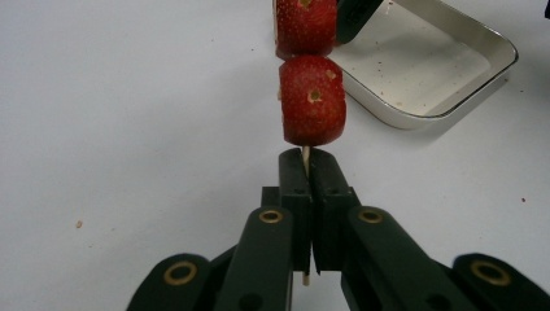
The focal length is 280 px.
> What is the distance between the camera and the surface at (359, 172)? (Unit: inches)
6.3 in
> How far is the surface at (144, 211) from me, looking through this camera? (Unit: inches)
5.3 in
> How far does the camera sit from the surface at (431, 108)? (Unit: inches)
7.6 in
